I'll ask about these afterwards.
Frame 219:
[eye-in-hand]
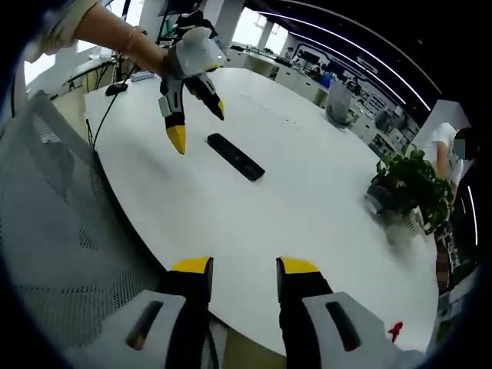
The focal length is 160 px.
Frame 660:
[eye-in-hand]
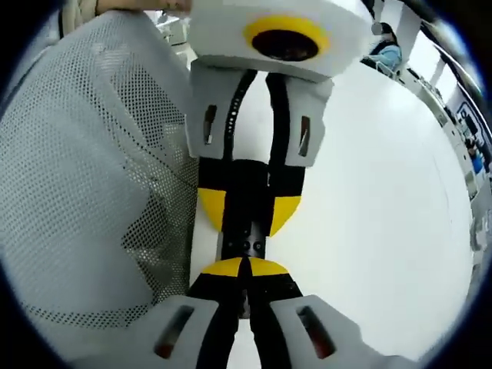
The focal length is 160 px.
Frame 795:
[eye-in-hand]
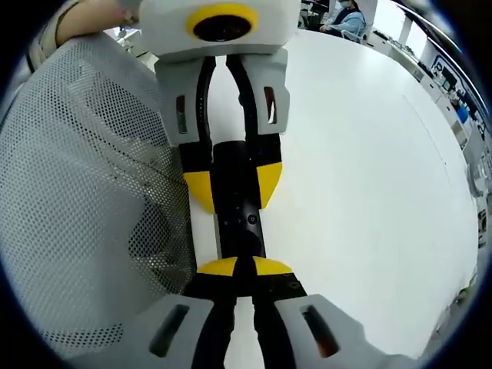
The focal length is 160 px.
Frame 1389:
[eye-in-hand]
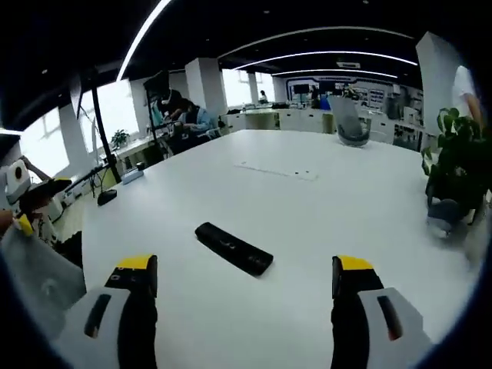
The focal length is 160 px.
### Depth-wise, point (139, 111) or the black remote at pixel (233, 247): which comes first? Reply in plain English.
The black remote at pixel (233, 247), by the look of it.

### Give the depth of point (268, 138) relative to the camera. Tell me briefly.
About 87 centimetres.

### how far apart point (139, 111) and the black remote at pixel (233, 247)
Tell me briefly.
Looks like 438 centimetres.

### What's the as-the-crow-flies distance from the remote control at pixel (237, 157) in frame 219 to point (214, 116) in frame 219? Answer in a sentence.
They're about 19 centimetres apart.

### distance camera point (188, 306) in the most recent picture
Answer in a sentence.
It's 17 centimetres away.

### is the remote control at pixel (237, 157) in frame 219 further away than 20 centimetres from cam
yes

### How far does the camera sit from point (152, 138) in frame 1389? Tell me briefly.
Estimated at 202 centimetres.

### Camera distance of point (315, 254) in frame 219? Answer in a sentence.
It's roughly 26 centimetres from the lens.

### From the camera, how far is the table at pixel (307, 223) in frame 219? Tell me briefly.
Approximately 30 centimetres.

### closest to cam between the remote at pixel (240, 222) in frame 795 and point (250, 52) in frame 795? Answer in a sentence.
The closer one is point (250, 52) in frame 795.

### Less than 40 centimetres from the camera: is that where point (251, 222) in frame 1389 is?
yes

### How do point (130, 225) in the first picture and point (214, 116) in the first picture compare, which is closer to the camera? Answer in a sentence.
Point (130, 225) in the first picture is nearer the lens.

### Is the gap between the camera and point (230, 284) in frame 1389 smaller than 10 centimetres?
no

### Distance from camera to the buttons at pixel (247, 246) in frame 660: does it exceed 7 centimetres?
yes

